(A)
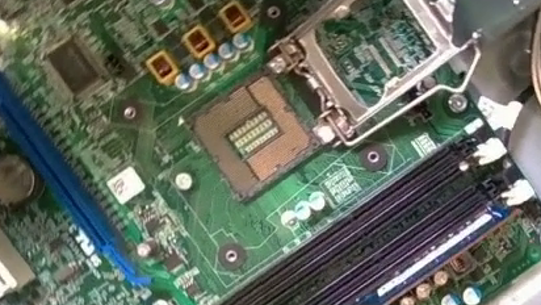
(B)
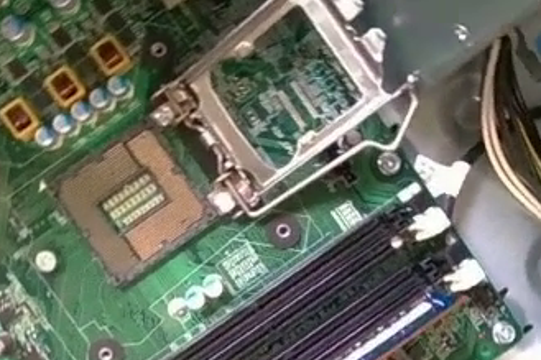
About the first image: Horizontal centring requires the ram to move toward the left.
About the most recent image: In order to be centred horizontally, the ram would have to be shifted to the left.
